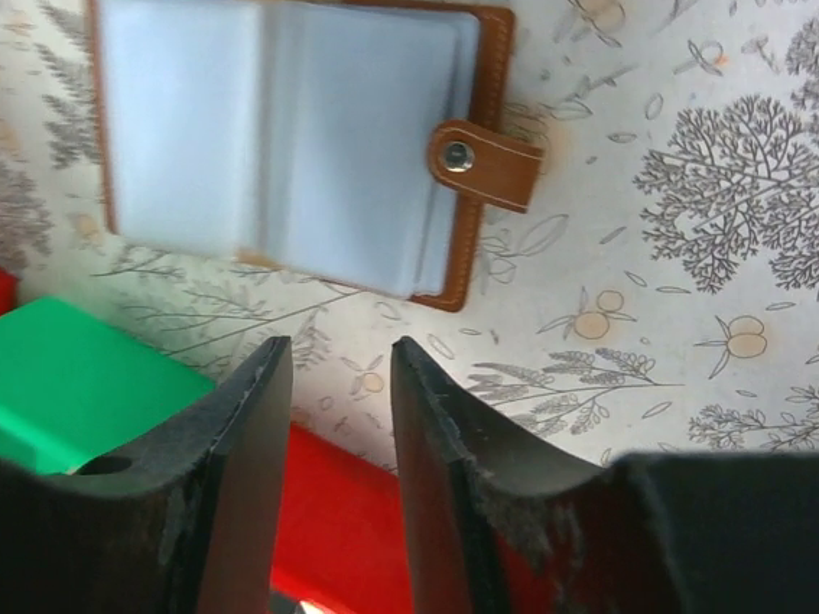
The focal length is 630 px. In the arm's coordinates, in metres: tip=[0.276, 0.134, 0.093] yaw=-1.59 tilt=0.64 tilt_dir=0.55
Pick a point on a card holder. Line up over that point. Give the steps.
Card holder: at (308, 155)
Spot straight below the gripper: (427, 252)
Error right in the image ≈ -0.045 m
Error up in the image ≈ 0.032 m
Image right, in the arm's axes = (cos(yaw), sin(yaw)) = (cos(-1.59), sin(-1.59)) = (-0.019, -1.000)
Image up, in the arm's axes = (-sin(yaw), cos(yaw)) = (1.000, -0.019)
Move = error right * image right + error up * image up = -0.045 * (-0.019, -1.000) + 0.032 * (1.000, -0.019) = (0.033, 0.044) m
Target = tip + move = (0.276, 0.134) + (0.033, 0.044) = (0.309, 0.178) m
Length of the move = sqrt(0.033^2 + 0.044^2) = 0.055 m
Lined up before moving (within 0.02 m)? 0.055 >= 0.02, so no
